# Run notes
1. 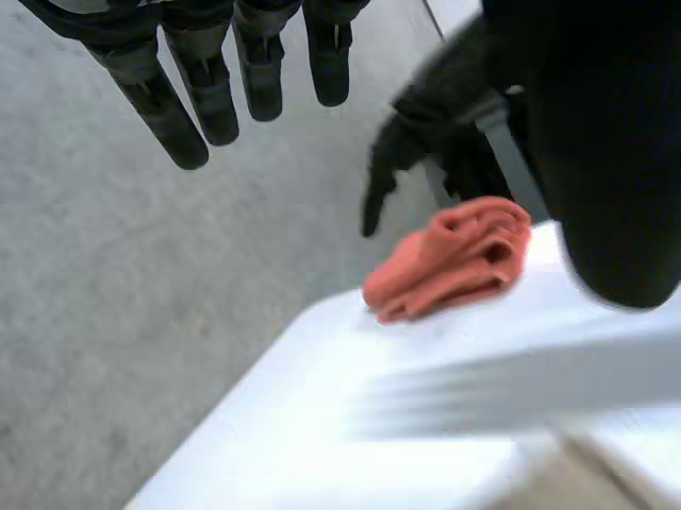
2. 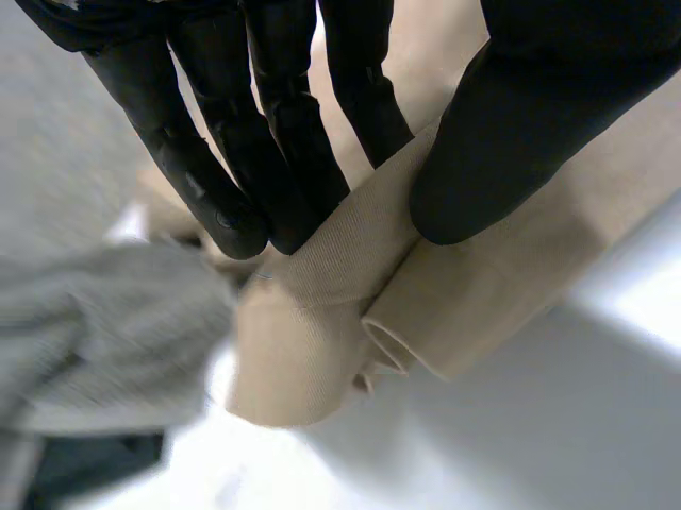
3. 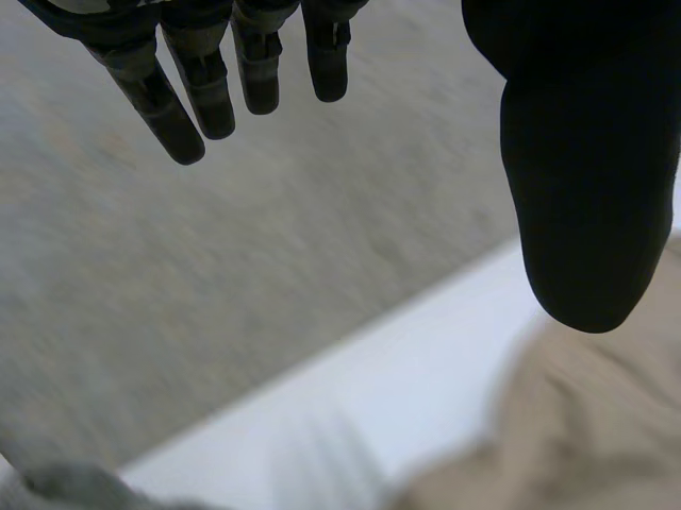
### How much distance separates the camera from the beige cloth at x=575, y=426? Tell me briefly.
It's 14.0 inches away.

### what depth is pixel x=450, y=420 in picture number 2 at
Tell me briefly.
6.5 inches.

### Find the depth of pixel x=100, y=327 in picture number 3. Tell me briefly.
Roughly 22.6 inches from the viewpoint.

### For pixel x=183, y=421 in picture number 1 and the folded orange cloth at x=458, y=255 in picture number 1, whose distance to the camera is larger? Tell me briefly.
I think pixel x=183, y=421 in picture number 1.

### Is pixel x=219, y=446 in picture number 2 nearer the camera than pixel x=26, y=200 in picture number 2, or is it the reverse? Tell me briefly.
That would be pixel x=219, y=446 in picture number 2.

